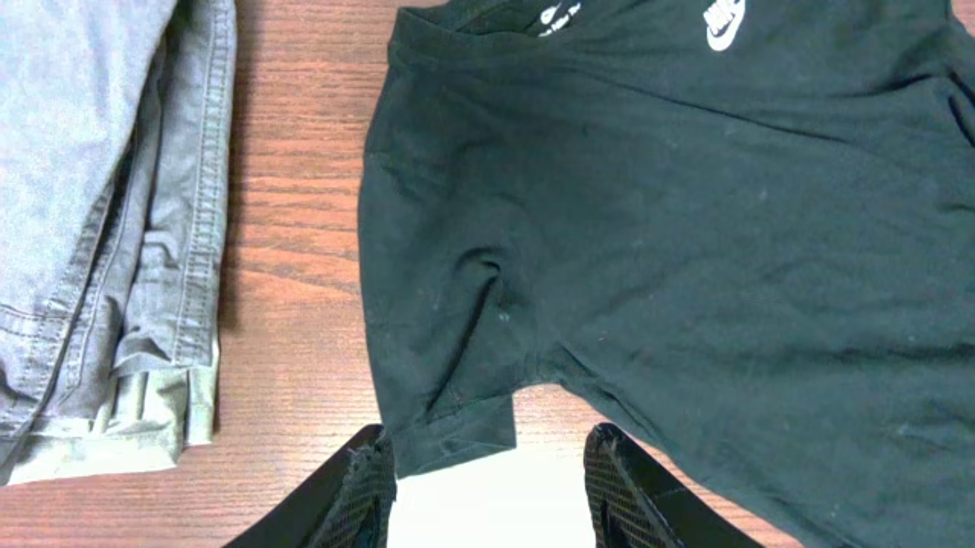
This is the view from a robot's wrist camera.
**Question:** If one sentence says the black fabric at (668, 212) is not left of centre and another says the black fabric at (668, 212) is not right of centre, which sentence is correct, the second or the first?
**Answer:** the first

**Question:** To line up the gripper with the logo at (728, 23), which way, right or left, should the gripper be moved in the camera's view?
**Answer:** right

